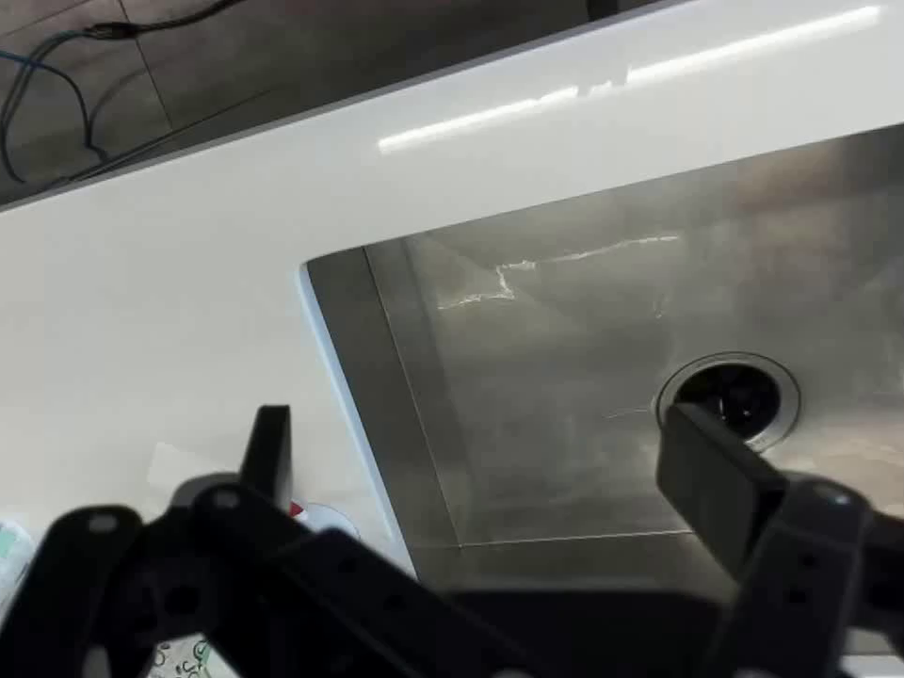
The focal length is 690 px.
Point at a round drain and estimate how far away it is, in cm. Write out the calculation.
Location: (736, 384)
Edges: (670, 379), (797, 414)
Size in the image = √((797 − 670)² + (414 − 379)²) = 132 px
Physical size ≈ 11.4 cm
Depth = focal length × physical size ÷ size in the image = 690 × 11.4 ÷ 132 = 59.6 cm
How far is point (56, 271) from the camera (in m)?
0.517
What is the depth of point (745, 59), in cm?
34.7
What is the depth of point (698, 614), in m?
0.092
